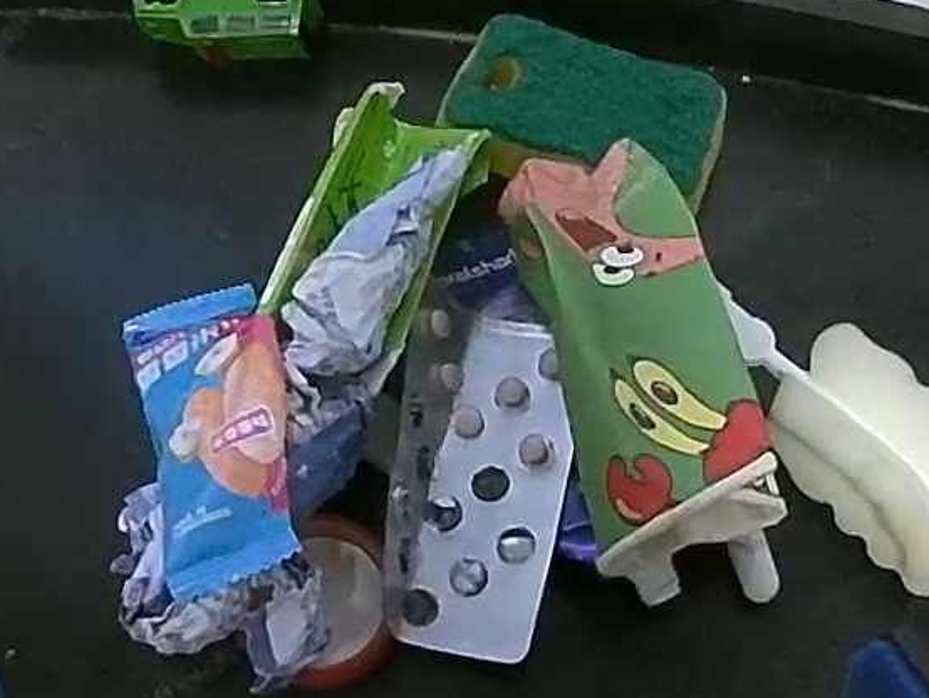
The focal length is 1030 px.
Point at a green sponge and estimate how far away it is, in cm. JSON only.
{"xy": [582, 93], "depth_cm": 36.8}
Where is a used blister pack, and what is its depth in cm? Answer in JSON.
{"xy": [482, 504], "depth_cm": 30.7}
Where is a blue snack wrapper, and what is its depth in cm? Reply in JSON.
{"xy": [222, 445], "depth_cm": 27.6}
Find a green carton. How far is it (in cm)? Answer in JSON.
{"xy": [641, 361], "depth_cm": 29.2}
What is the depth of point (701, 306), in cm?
29.6
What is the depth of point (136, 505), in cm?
30.5
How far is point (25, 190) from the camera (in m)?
0.399
